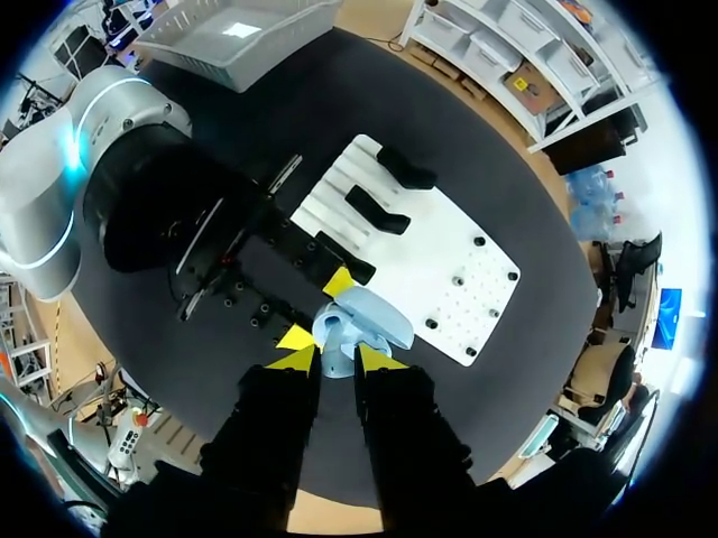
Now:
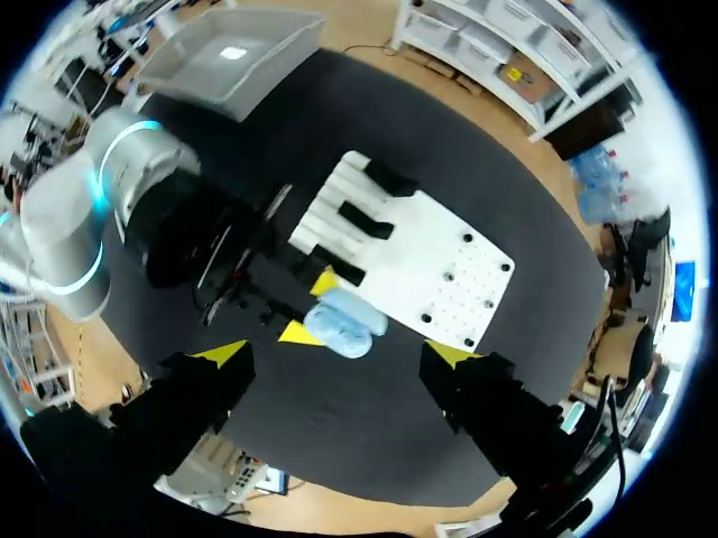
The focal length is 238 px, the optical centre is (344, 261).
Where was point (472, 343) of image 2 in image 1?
[474, 353]
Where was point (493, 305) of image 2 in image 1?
[497, 314]
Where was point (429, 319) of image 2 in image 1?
[434, 325]
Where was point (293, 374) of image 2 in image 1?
hidden
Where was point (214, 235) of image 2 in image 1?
[201, 209]
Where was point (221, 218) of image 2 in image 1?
[211, 188]
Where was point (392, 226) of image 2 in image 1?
[408, 220]
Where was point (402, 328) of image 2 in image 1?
hidden
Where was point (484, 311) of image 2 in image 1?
[488, 319]
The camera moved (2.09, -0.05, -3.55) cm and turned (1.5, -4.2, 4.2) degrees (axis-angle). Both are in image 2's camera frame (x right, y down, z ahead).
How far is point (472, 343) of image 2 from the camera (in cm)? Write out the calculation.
Same point in image 1: (474, 353)
Lens distortion: too large to triangulate
Depth by eye ~ 27.7 cm
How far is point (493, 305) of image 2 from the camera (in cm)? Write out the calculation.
Same point in image 1: (497, 314)
Lens distortion: too large to triangulate
Depth by eye ~ 28.1 cm
